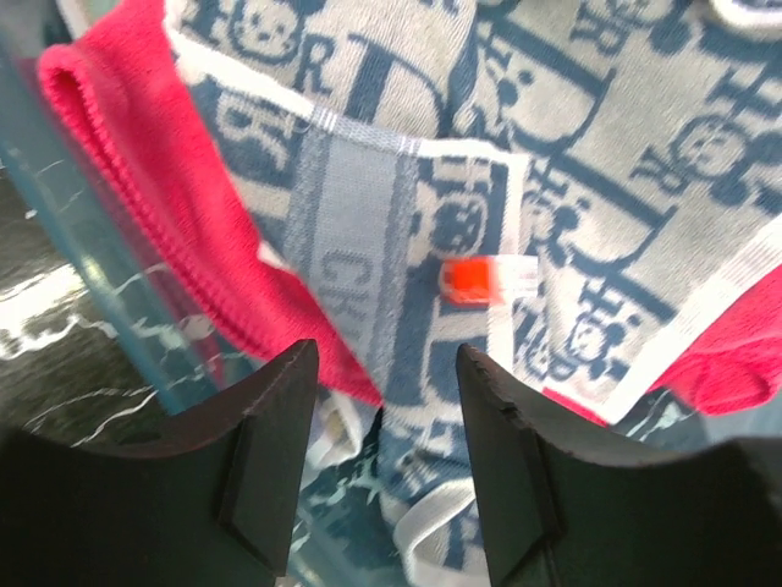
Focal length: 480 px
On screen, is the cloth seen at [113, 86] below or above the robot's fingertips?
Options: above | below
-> above
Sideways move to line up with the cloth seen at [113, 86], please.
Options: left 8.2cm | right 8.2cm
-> left 8.2cm
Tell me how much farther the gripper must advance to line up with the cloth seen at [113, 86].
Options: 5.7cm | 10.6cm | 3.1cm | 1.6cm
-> 5.7cm
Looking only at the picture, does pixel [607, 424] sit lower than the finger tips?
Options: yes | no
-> yes
